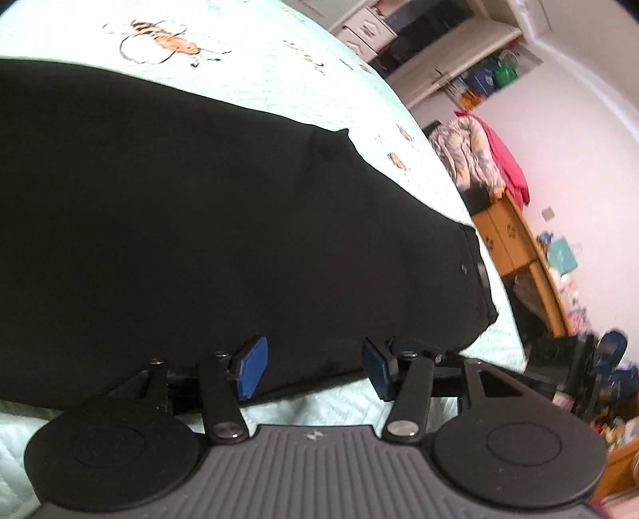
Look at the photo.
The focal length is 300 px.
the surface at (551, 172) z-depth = 166 centimeters
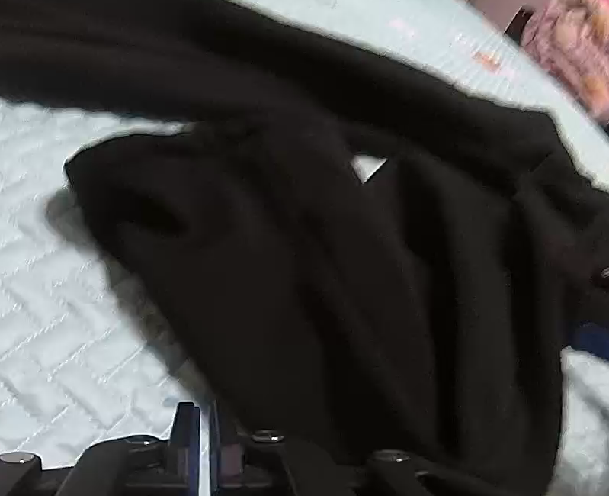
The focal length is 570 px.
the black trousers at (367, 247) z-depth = 26 centimeters
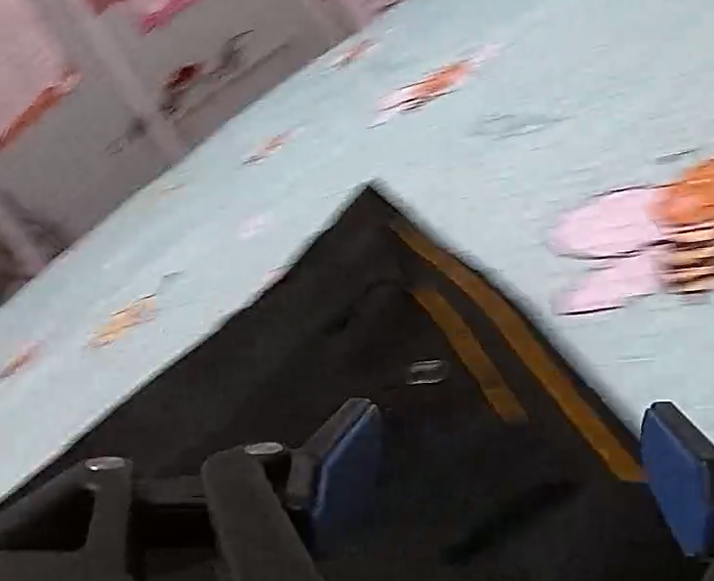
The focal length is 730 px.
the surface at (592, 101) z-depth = 54 centimeters
